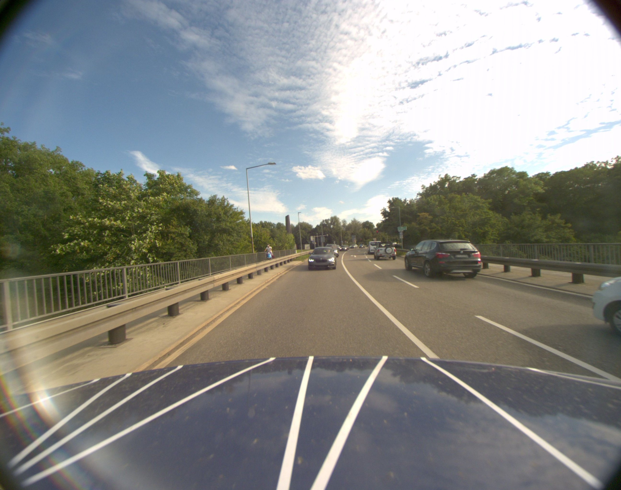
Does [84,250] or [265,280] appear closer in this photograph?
[265,280]

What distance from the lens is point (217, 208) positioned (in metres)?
21.3

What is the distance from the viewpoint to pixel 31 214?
20.1m

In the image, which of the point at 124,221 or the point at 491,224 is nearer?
the point at 124,221

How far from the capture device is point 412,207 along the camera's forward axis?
4102 cm

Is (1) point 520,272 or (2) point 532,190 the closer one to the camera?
(1) point 520,272

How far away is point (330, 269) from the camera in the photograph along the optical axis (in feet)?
47.7

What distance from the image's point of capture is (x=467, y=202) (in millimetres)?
37095

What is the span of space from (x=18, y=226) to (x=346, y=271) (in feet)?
104

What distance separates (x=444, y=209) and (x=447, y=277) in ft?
102

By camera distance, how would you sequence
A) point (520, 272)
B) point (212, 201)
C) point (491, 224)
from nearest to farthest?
point (520, 272) < point (212, 201) < point (491, 224)

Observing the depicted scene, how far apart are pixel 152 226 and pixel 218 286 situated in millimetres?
13841

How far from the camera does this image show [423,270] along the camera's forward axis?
991 cm

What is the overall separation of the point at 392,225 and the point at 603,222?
34046 millimetres

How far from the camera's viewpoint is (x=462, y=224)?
29195mm

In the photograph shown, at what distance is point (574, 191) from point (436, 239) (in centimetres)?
3431

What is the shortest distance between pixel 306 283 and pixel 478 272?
654 cm

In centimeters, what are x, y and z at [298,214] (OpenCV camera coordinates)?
(-259, -671, 4415)

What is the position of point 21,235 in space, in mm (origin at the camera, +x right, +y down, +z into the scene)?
(-26435, -1058, 19847)

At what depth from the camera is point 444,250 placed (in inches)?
331

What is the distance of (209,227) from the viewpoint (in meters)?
21.3

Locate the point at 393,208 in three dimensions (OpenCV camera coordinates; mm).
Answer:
(19884, -9499, 53348)

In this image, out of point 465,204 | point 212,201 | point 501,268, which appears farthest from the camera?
point 465,204
